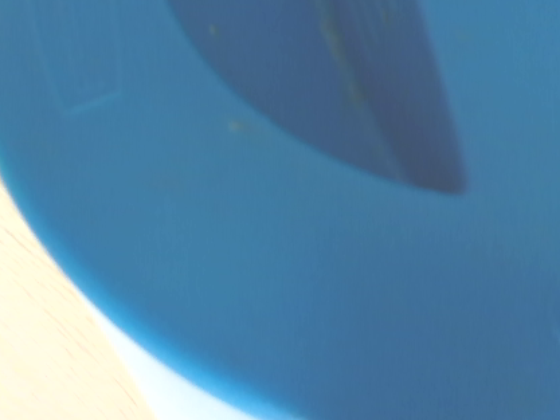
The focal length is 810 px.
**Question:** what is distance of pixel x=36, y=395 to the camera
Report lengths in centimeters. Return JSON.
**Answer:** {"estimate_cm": 46.7}

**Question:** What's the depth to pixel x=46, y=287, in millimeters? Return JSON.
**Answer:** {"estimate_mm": 419}

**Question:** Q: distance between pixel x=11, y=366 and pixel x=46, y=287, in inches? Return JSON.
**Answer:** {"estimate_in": 2.3}

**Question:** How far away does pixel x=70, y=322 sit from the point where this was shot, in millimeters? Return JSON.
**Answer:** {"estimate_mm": 441}

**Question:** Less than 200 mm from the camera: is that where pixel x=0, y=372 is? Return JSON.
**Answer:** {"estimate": false}

